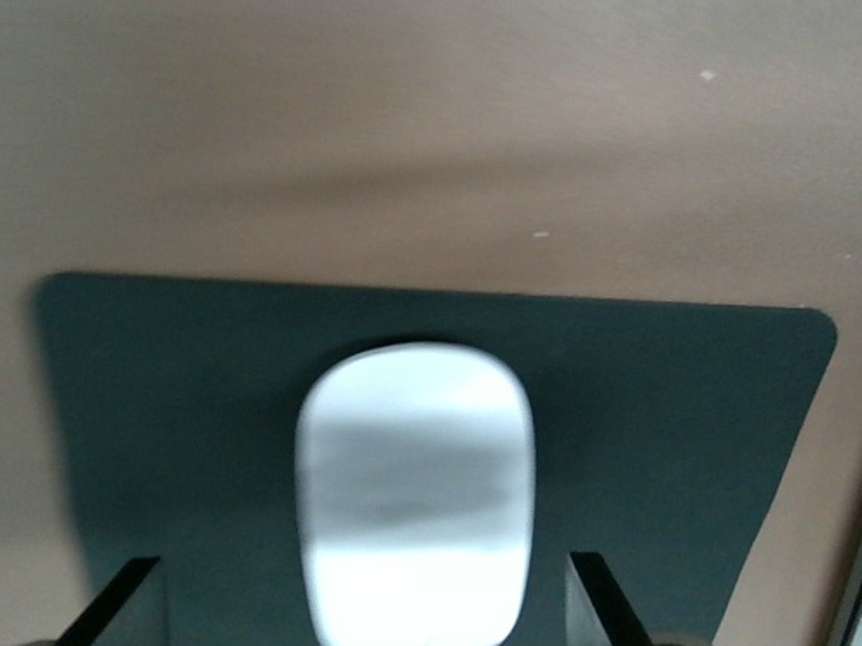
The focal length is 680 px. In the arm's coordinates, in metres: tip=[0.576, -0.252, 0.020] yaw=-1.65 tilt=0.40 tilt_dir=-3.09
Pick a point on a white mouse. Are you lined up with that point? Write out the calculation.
White mouse: pixel (411, 497)
Where the gripper would land: (370, 521)
Error right in the image ≈ 0.011 m
Error up in the image ≈ 0.007 m
Image right, in the arm's axes = (cos(yaw), sin(yaw)) = (cos(-1.65), sin(-1.65)) = (-0.079, -0.997)
Image up, in the arm's axes = (-sin(yaw), cos(yaw)) = (0.997, -0.079)
Move = error right × image right + error up × image up = 0.011 × (-0.079, -0.997) + 0.007 × (0.997, -0.079) = (0.006, -0.012) m
New position = tip + move = (0.576, -0.252) + (0.006, -0.012) = (0.582, -0.264) m
Length of the move = √(0.006² + (-0.012)²) = 0.013 m
Lined up (within 0.02 m)? 0.013 < 0.02, so yes
